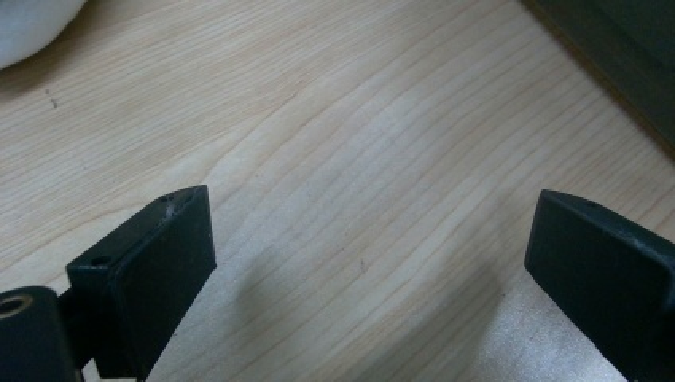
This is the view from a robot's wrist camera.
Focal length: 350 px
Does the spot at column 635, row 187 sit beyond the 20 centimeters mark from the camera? no
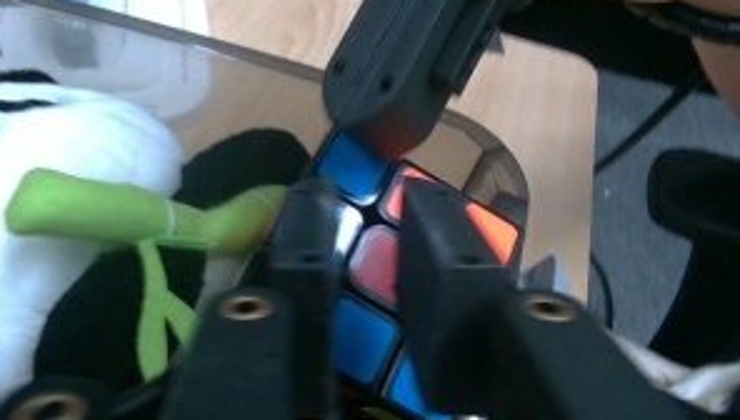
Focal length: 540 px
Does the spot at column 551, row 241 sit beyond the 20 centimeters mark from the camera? yes
